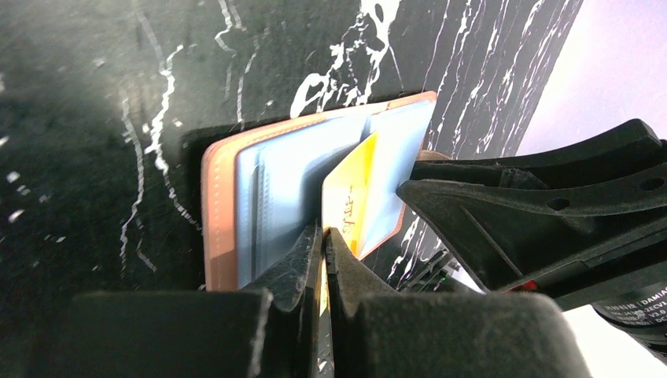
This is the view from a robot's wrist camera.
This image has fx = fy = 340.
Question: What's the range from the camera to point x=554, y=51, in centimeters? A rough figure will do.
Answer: 46 centimeters

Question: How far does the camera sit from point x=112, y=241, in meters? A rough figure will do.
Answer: 0.09 meters

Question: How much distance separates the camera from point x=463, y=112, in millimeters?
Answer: 274 millimeters

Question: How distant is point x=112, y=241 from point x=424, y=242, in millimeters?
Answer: 306 millimeters

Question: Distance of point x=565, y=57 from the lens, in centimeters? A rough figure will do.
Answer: 51 centimeters

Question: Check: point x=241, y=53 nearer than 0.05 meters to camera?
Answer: no

